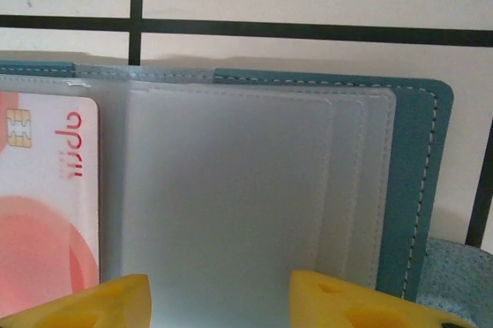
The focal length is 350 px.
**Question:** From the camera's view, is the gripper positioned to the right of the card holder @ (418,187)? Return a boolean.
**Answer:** False

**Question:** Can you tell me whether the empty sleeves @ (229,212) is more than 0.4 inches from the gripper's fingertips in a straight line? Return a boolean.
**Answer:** True

